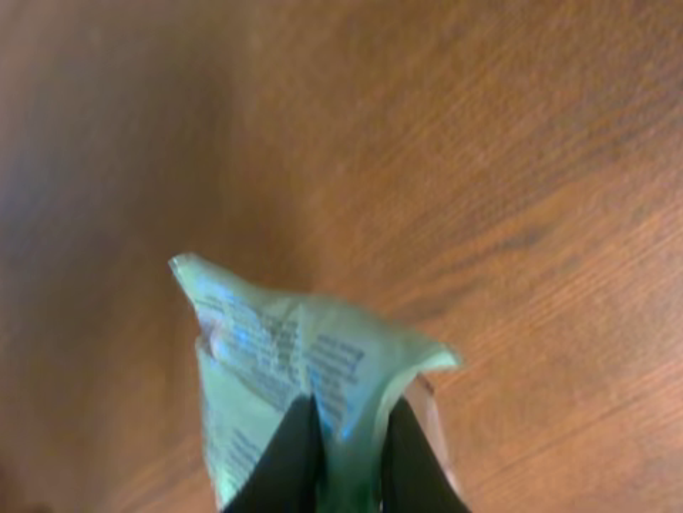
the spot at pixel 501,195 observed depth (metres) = 0.199
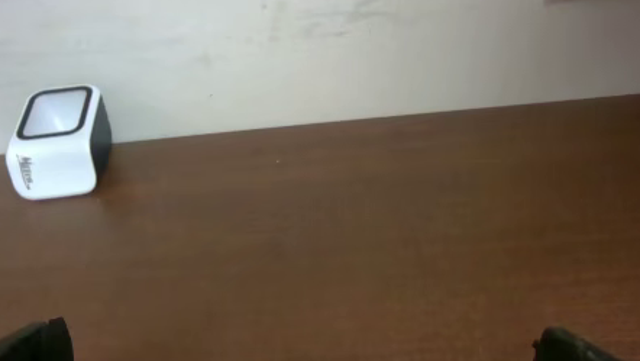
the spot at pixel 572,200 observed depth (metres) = 0.440
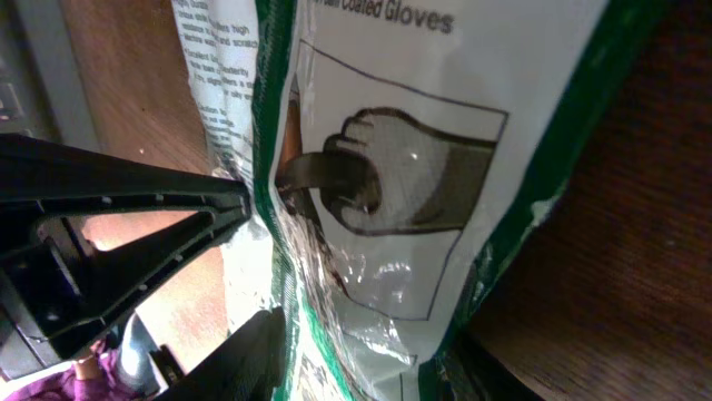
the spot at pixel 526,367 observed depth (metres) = 0.083
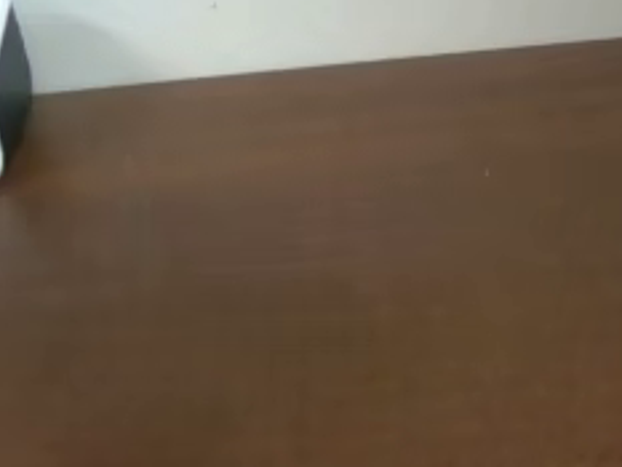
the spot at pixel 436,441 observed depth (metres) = 0.322
